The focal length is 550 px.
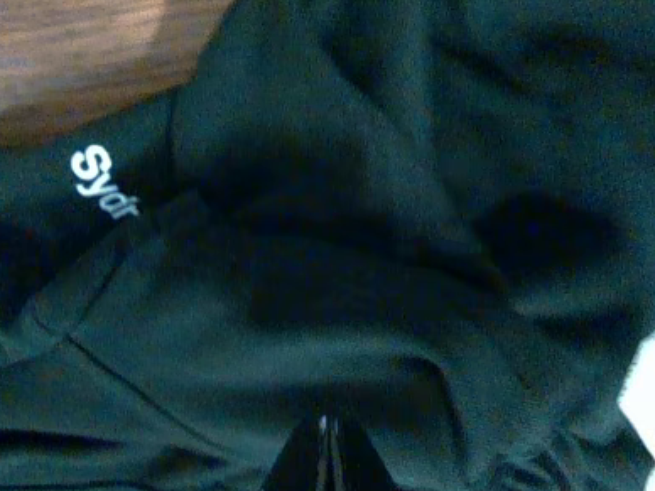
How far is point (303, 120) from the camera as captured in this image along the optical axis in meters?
0.164

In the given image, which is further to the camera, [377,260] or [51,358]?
[51,358]

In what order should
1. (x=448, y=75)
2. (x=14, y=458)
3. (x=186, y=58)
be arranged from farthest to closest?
(x=14, y=458) > (x=186, y=58) > (x=448, y=75)

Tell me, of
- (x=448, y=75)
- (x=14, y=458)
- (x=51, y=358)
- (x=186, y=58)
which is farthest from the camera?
(x=14, y=458)

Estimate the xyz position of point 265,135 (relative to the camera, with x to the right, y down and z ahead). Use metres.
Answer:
(-0.019, -0.034, 0.169)

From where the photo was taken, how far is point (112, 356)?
189mm

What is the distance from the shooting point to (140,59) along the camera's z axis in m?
0.179

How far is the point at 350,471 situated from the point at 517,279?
107 mm

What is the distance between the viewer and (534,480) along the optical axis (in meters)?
0.183

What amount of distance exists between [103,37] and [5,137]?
2.12 inches

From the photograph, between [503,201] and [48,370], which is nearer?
[503,201]

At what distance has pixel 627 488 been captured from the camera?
0.201 meters

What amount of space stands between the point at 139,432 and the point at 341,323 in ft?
0.330

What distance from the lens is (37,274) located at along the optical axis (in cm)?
19.3

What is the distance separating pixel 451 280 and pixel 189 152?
0.298ft

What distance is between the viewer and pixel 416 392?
16.3 centimetres

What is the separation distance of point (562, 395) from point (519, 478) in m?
0.044

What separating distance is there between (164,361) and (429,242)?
0.096 m

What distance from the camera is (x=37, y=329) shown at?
189mm

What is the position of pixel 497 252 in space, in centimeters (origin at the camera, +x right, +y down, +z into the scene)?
(5.2, 0.2, 16.7)

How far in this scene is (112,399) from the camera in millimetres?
200

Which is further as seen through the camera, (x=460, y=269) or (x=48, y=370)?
(x=48, y=370)

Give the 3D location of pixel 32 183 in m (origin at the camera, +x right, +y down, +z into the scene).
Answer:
(-0.101, -0.021, 0.186)
